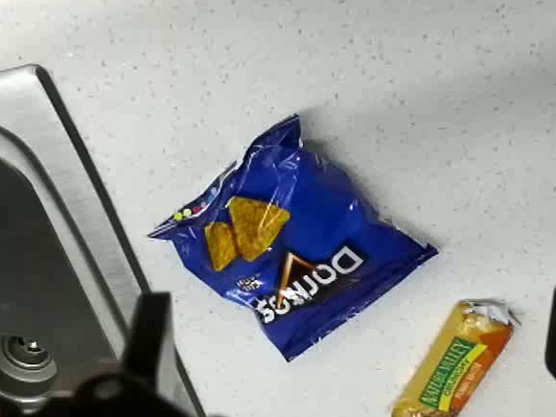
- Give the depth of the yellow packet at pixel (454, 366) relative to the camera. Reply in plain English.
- The yellow packet at pixel (454, 366) sits about 519 millimeters away.
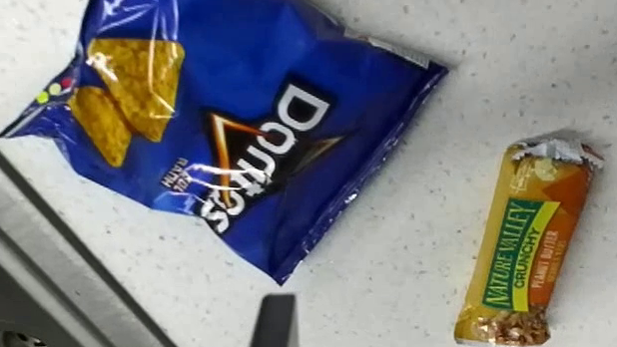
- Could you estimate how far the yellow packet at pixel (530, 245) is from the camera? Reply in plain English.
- Looks like 351 millimeters.
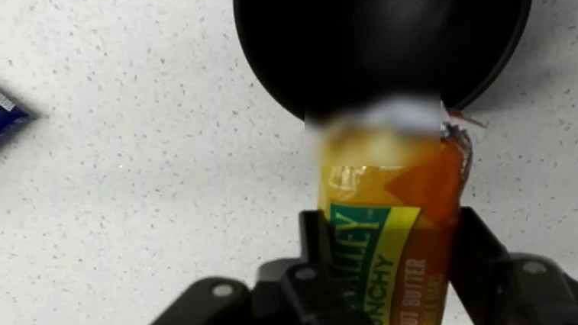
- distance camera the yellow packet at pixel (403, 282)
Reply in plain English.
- The yellow packet at pixel (403, 282) sits about 158 millimeters away.
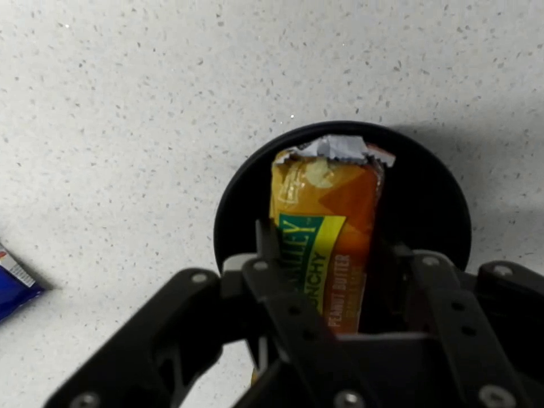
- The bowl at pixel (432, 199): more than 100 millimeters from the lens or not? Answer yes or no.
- yes
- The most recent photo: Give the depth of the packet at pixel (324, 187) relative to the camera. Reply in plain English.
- Around 150 millimeters.
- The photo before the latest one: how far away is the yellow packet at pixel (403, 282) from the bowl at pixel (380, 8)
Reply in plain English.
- Around 159 millimeters.
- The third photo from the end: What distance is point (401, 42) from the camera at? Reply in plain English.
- Roughly 331 millimeters from the viewpoint.
